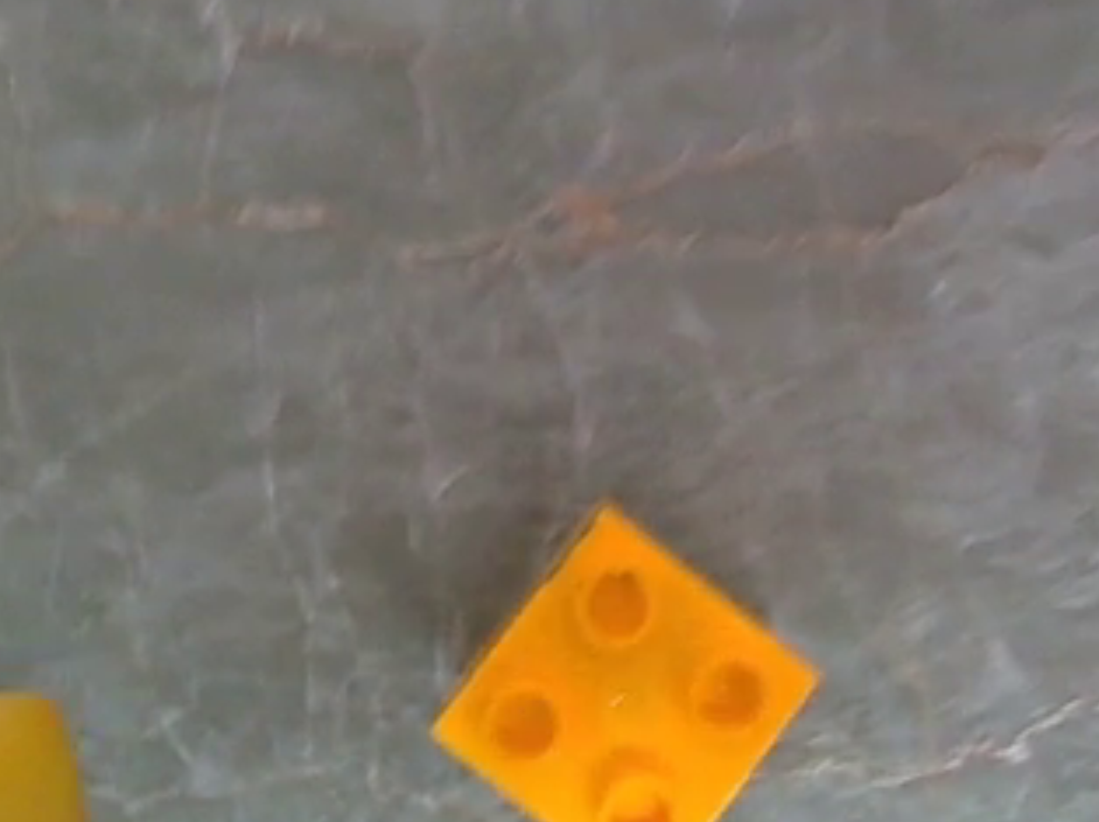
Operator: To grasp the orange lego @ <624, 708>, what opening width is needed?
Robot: Around 3.1 centimeters
